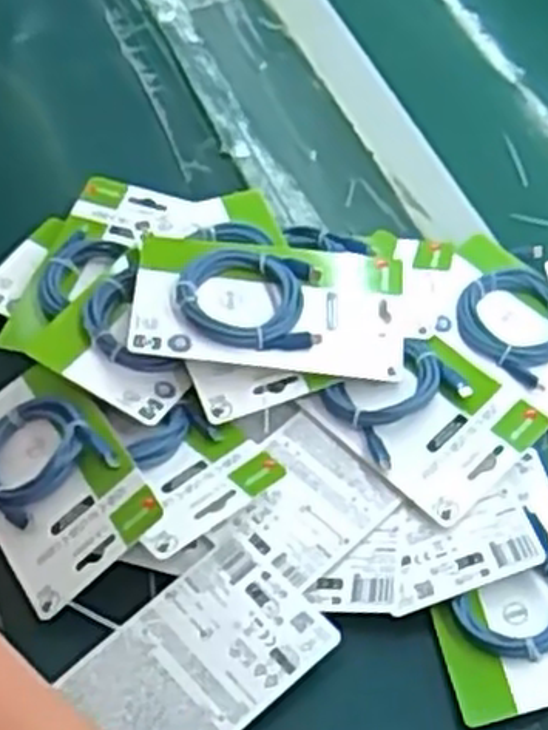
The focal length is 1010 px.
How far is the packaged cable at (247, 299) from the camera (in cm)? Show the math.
Edges: (132, 298), (403, 320)
Physical size ≈ 18.2 cm
Apparent size = √((403 - 132)² + (320 - 298)²) = 272 px
Depth = focal length × physical size / apparent size = 1010 × 18.2 / 272 = 67.6 cm
